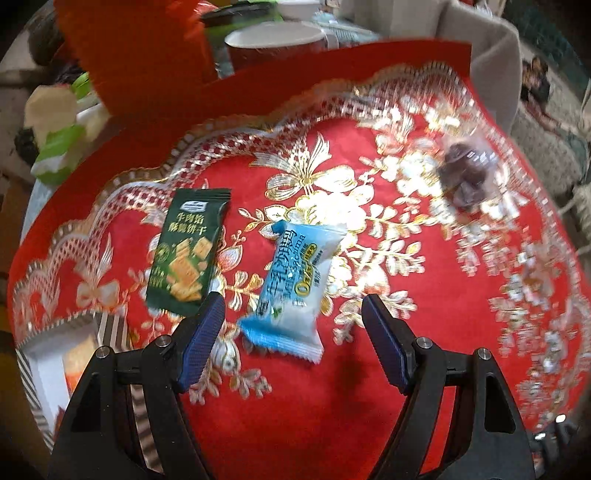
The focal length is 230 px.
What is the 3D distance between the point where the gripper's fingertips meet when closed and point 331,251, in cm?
3.9

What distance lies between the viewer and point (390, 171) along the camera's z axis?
0.562ft

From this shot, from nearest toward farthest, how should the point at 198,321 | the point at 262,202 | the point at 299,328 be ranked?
the point at 198,321 → the point at 299,328 → the point at 262,202

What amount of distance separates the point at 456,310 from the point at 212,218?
190mm

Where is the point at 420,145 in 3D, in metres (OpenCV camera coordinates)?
(0.125, -0.094, 0.183)

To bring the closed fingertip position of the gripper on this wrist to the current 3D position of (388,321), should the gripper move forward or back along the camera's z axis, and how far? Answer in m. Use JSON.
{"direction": "back", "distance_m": 0.044}

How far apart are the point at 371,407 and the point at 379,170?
178mm

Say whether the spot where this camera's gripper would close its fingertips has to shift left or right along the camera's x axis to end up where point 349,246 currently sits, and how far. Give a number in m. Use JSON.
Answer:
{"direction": "right", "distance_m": 0.039}

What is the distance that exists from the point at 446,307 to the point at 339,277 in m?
0.085

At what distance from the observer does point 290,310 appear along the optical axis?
117mm

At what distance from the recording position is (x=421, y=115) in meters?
0.196

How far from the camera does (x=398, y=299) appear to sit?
136 millimetres

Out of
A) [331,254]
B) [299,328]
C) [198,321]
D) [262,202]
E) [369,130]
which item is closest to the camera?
[198,321]

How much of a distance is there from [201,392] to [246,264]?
95 millimetres

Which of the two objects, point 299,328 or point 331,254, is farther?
point 331,254

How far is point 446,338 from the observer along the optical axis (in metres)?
0.124

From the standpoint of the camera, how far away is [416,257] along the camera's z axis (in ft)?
0.478

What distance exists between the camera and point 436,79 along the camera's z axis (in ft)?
0.634

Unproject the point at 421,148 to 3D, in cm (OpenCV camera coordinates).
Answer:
(12.5, -9.1, 18.1)

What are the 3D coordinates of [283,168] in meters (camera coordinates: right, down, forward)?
(-0.007, -0.059, 0.176)

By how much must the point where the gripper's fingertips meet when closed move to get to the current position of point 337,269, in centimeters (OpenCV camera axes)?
(3.0, -1.7, 1.6)

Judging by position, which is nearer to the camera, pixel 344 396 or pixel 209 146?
pixel 344 396

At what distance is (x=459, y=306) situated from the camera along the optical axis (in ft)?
0.429

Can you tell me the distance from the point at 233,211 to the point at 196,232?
0.033 m

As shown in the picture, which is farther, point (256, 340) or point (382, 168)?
point (382, 168)

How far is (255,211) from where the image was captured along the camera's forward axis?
164mm

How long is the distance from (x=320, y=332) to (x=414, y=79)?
28.5 centimetres
